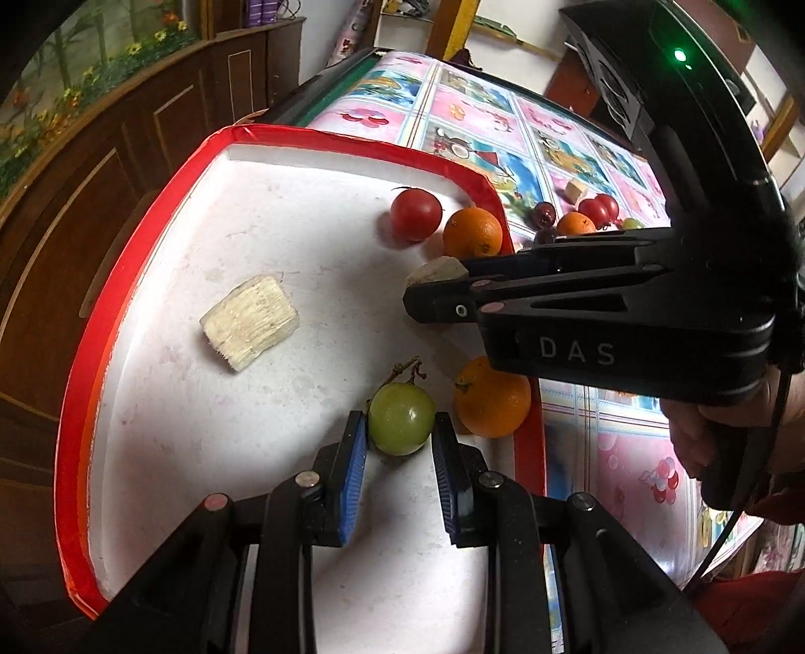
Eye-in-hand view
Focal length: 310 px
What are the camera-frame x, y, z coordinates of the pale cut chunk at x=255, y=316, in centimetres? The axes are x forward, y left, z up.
(10.9, 5.5, 0.9)

